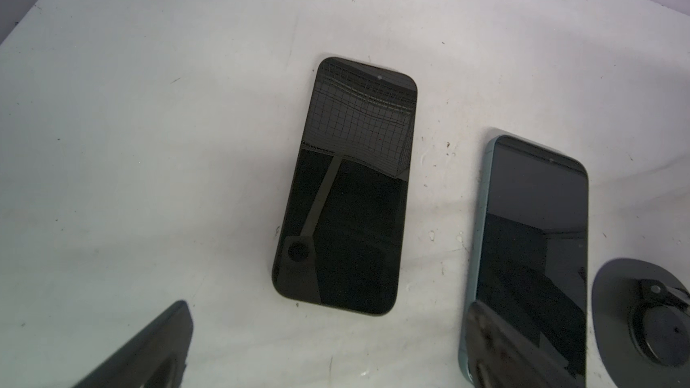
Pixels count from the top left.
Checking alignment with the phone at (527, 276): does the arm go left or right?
Right.
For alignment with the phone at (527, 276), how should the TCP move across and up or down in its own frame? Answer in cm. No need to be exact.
12 centimeters to the right; 5 centimeters down.
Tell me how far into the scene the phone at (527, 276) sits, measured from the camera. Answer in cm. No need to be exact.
17 centimeters.
